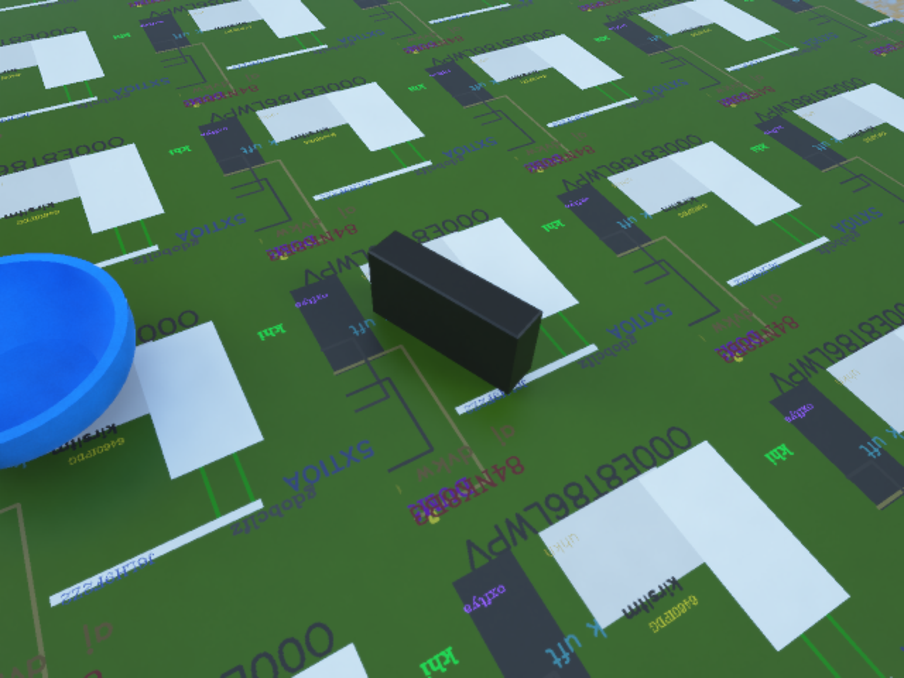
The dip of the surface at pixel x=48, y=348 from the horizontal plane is 0°.
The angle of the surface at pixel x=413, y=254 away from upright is 90°.
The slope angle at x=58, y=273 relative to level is 85°.
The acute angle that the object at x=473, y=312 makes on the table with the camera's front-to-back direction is 55°.
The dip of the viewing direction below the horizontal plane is 51°.
